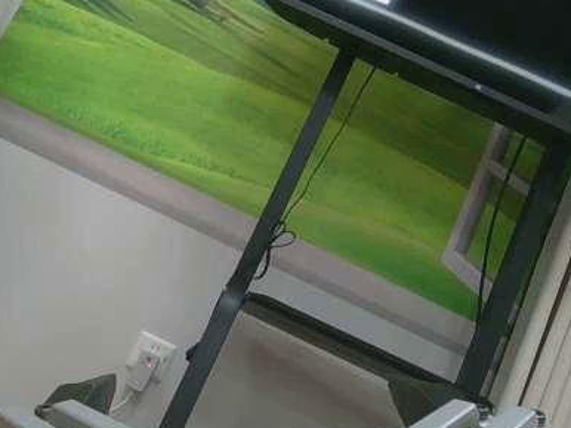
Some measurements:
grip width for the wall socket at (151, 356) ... 8 cm
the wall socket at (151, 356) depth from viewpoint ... 125 cm
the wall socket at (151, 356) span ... 12 cm
